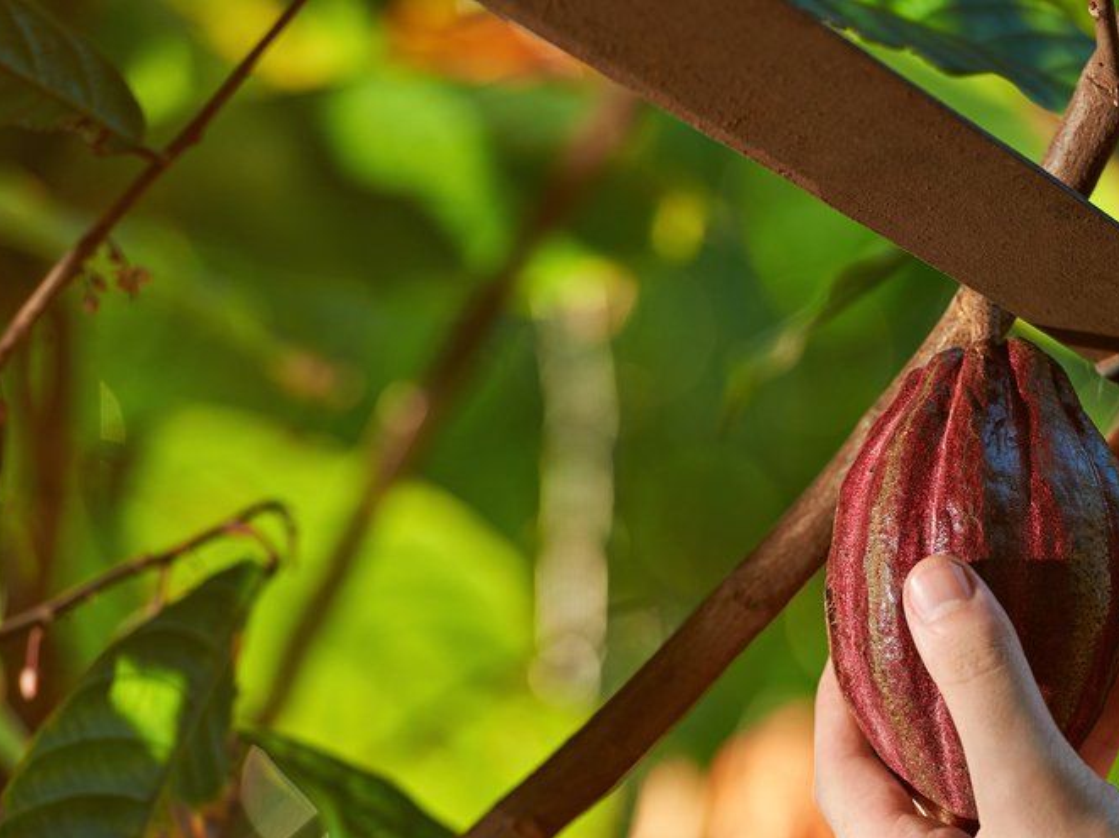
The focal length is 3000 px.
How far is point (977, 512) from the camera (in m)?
0.76
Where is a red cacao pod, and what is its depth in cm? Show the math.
Pixel: (997, 518)
Edges: (938, 808), (1023, 341)
Apparent size = sqrt((1023 - 938)**2 + (808 - 341)**2) = 475 px
Physical size ~ 12.2 cm
Depth = focal length * physical size / apparent size = 3000 * 12.2 / 475 = 77.1 cm
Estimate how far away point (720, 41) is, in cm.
71.1
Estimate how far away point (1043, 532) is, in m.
0.76
